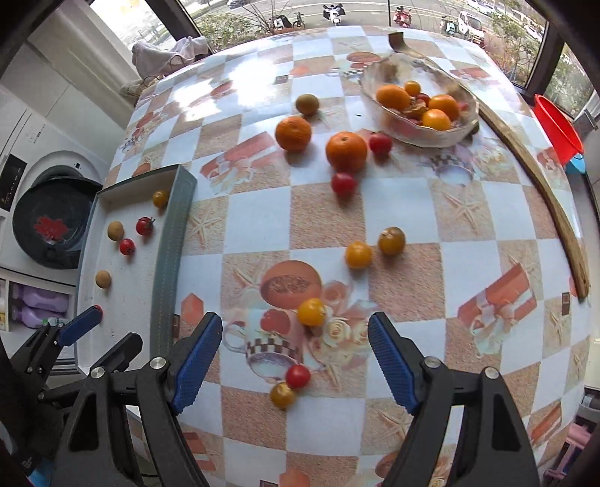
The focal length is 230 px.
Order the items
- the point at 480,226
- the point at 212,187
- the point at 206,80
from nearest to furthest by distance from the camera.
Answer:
the point at 480,226 → the point at 212,187 → the point at 206,80

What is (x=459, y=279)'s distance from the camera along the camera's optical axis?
0.157 m

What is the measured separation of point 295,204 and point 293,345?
124mm

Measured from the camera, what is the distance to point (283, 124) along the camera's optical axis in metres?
0.197

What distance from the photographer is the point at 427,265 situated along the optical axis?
16.7cm

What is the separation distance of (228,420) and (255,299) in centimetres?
12.8

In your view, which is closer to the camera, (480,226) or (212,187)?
(480,226)

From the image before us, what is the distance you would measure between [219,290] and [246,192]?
0.101 m

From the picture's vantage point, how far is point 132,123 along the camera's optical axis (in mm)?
358

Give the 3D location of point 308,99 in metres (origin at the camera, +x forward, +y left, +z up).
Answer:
(0.212, -0.016, 0.172)

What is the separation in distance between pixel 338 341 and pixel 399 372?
4.00 inches

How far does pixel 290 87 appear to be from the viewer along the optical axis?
251mm

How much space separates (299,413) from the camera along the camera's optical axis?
0.164 m

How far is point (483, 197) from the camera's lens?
163 mm

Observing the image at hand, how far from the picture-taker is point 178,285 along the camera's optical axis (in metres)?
0.221

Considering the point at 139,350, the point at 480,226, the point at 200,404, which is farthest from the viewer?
the point at 200,404

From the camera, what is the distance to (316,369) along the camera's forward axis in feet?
0.560

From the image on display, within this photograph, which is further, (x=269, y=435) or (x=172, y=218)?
(x=172, y=218)

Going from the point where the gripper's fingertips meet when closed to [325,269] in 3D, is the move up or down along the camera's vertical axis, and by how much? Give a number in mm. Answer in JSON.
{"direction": "up", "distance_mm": 25}

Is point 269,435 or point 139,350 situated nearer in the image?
point 139,350

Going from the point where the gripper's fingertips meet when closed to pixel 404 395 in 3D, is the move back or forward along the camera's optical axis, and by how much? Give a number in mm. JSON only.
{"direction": "back", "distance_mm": 65}

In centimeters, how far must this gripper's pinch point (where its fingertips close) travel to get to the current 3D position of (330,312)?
5.8

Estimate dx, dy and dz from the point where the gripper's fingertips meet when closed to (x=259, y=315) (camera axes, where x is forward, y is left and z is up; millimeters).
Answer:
(63, 31, -14)

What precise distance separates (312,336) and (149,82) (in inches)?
35.32

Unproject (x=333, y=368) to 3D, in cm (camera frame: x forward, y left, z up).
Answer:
(16.7, -3.2, -9.0)

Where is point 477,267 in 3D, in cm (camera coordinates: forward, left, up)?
(15.3, -15.9, -1.0)

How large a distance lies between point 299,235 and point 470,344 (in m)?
0.180
